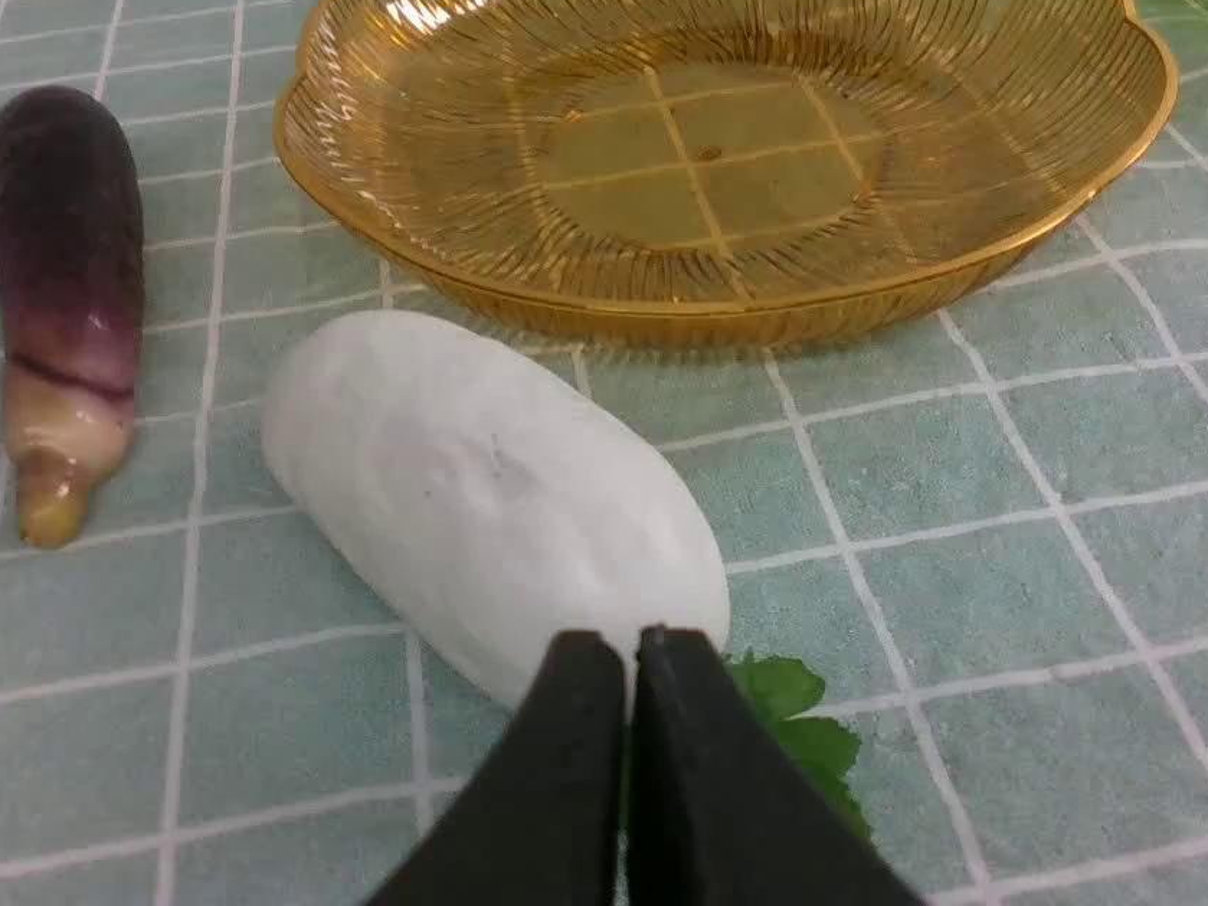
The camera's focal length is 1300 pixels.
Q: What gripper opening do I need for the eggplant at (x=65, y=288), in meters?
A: It's about 0.034 meters across.
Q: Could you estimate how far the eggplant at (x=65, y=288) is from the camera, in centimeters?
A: Its depth is about 32.1 centimeters.
